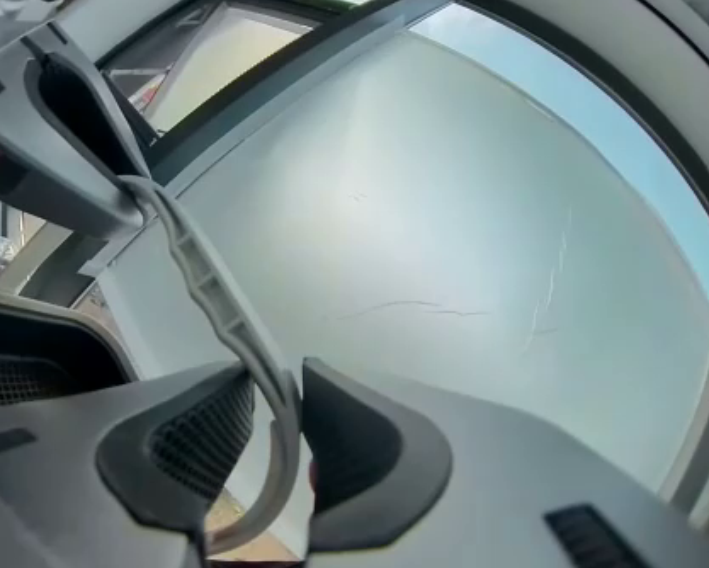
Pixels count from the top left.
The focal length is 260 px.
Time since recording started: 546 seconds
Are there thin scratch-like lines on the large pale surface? Yes, there are several.
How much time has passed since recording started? 546 seconds
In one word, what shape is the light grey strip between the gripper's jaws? Curved
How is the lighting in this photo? The scene is brightly lit, with a soft glow on the large pale surface.
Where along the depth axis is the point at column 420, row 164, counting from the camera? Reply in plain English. Estimated at 55.3 cm.
